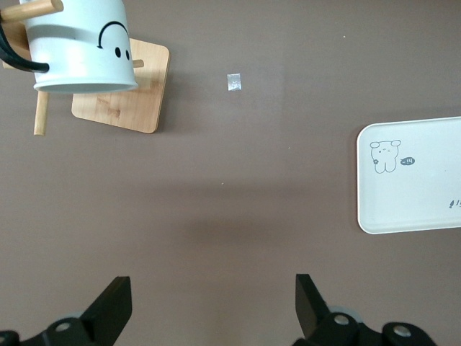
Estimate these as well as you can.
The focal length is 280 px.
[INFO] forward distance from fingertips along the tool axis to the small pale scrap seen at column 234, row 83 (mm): 373
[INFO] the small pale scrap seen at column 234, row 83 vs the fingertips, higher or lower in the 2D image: higher
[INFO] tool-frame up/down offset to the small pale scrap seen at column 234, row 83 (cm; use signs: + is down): -20.3
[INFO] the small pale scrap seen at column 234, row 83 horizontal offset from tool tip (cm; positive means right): 1.3
